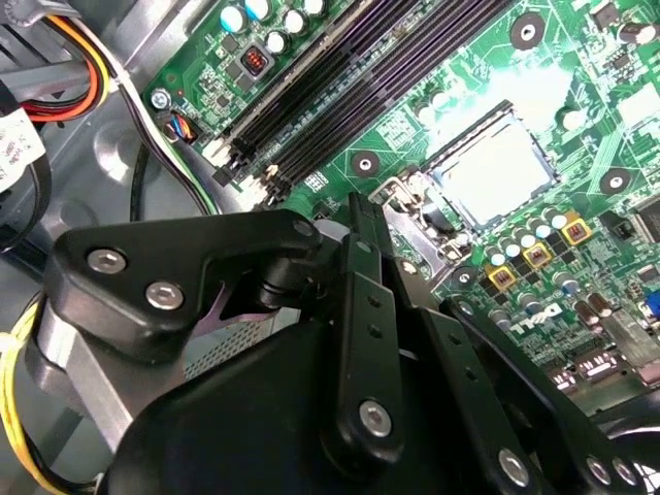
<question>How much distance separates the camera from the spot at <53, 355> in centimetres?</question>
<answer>Its depth is about 7.8 cm.</answer>
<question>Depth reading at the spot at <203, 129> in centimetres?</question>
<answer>The depth is 16.7 cm.</answer>
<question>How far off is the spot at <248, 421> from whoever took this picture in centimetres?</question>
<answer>I'd say 6.2 cm.</answer>
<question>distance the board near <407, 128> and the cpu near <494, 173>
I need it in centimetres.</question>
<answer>That's roughly 4.0 cm.</answer>
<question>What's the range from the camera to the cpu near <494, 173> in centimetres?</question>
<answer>Maybe 16.6 cm.</answer>
